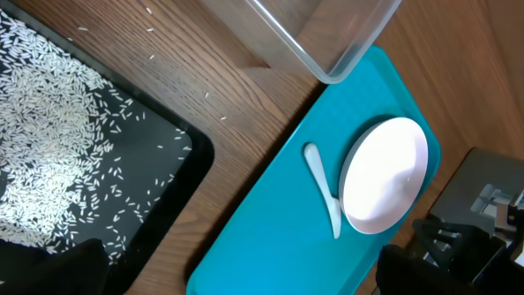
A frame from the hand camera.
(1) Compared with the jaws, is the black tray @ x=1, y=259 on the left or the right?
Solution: left
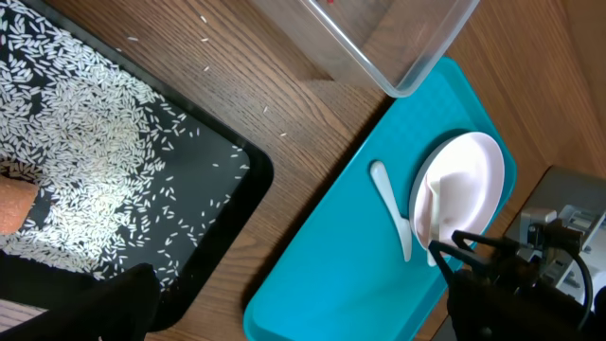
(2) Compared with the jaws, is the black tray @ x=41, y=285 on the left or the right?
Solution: left
